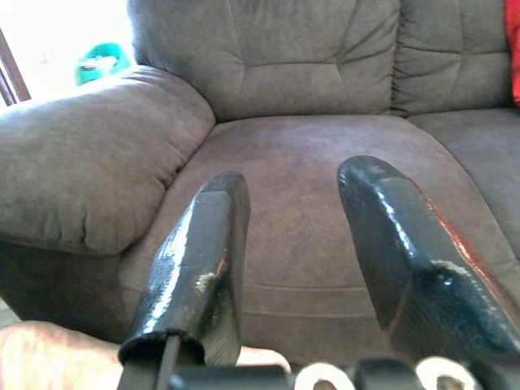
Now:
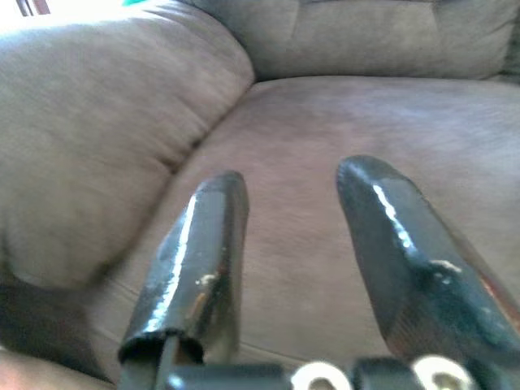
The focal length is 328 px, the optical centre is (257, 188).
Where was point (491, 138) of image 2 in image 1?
[366, 152]
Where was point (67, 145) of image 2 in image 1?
[109, 171]
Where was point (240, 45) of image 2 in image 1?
[203, 97]
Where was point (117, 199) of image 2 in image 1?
[139, 202]
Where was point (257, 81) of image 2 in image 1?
[217, 123]
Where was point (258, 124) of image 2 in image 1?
[221, 154]
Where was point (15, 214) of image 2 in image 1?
[88, 209]
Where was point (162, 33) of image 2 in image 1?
[148, 95]
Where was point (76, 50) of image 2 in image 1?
[100, 114]
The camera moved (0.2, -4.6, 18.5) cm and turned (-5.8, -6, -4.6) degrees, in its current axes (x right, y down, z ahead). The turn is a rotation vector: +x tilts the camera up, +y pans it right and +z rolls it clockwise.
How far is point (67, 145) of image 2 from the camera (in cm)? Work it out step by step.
Match in image 1: (109, 171)
Lens distortion: small
With the camera's turn undone = (109, 171) rotated by (5.8, 6, 4.6) degrees = (150, 129)
Disparity in x = 150 − 67 = 83 px
Pixels from centre = 150 − 257 = -107 px
Depth = (focal length × move right − pixels from centre × move ahead) / disparity = (328 × 0.2 − (-107) × 18.5) / 83 = (65.6 − (-1979.5)) / 83 = 2045.1 / 83 = 24.6 cm
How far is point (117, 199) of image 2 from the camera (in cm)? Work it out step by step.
Match in image 1: (139, 202)
Lens distortion: small
With the camera's turn undone = (139, 202) rotated by (5.8, 6, 4.6) degrees = (177, 161)
Disparity in x = 177 − 117 = 60 px
Pixels from centre = 177 − 257 = -80 px
Depth = (focal length × move right − pixels from centre × move ahead) / disparity = (328 × 0.2 − (-80) × 18.5) / 60 = (65.6 − (-1480)) / 60 = 1545.6 / 60 = 25.8 cm
